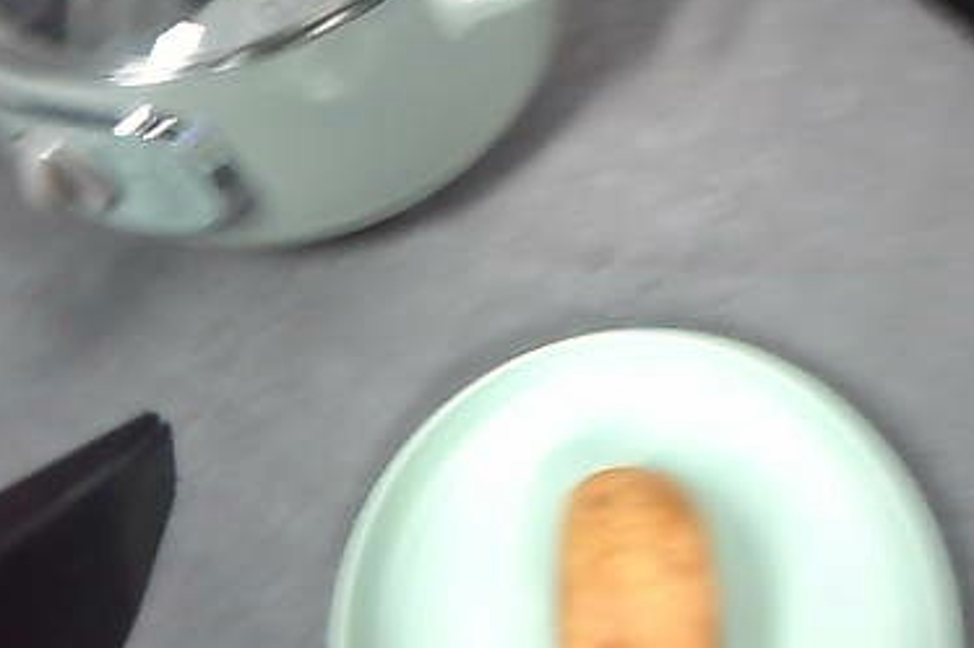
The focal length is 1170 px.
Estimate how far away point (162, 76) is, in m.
0.390
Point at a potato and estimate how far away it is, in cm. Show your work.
Location: (639, 573)
Edge pixels: (561, 621), (717, 621)
Size in the image = 717 − 561 = 156 px
Physical size ≈ 4.8 cm
Distance = focal length × physical size / size in the image = 1170 × 4.8 / 156 = 36.0 cm
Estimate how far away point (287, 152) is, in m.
0.423
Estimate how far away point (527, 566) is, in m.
0.415
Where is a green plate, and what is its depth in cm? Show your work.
Location: (842, 605)
Edge pixels: (342, 562), (946, 562)
Size in the image = 946 − 342 = 604 px
Physical size ≈ 20.3 cm
Distance = focal length × physical size / size in the image = 1170 × 20.3 / 604 = 39.3 cm
